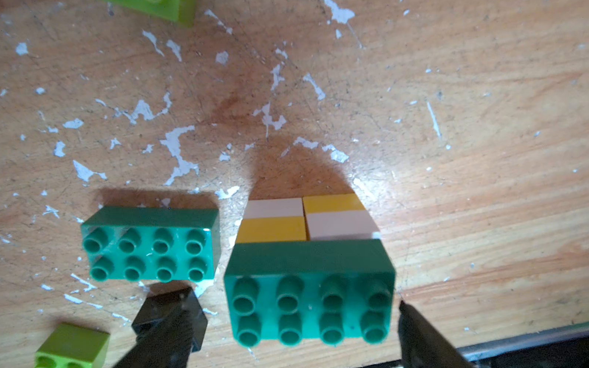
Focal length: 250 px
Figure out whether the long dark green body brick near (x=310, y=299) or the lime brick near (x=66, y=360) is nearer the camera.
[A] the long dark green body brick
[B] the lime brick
A
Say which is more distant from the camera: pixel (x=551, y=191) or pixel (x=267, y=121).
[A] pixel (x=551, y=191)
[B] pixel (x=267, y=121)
A
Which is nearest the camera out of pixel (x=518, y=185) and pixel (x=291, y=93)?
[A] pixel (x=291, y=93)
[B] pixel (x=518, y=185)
A
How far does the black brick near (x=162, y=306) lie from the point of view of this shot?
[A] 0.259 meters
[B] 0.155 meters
B
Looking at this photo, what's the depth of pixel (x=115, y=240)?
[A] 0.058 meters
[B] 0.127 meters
B
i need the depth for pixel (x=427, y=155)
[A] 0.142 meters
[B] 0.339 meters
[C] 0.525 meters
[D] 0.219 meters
A
